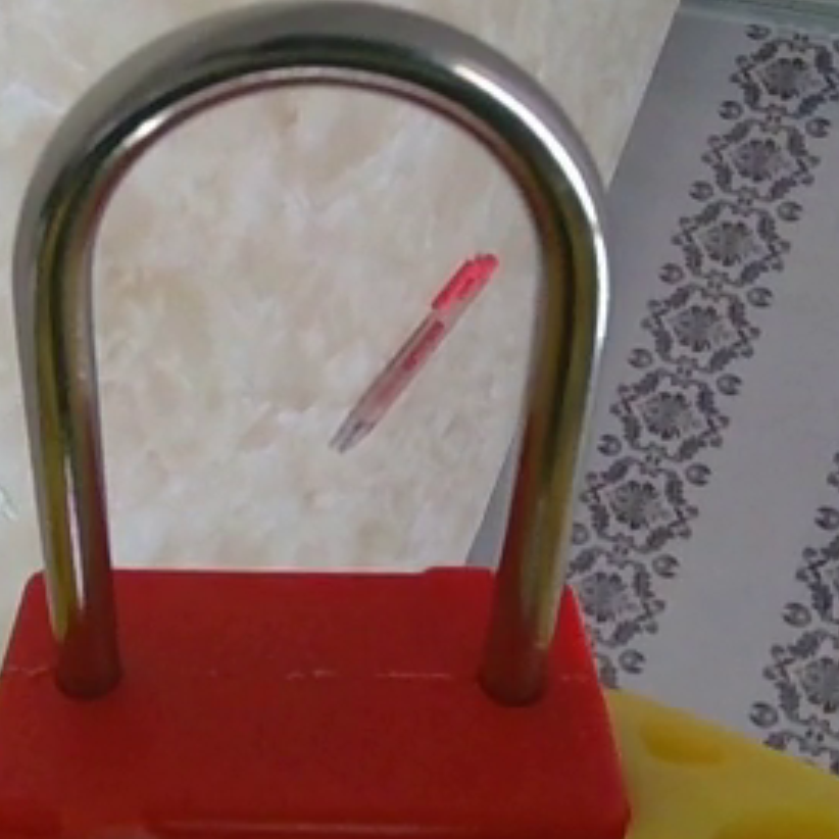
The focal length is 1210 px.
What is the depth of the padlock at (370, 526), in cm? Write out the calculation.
True size ≈ 3.2 cm
Edge pixels: (41, 526), (564, 526)
Apparent size = 564 - 41 = 523 px
Depth = focal length · true size / apparent size = 1210 · 3.2 / 523 = 7.4 cm
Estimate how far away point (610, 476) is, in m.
0.751
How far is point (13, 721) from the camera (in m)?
0.075
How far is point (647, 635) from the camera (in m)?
0.713
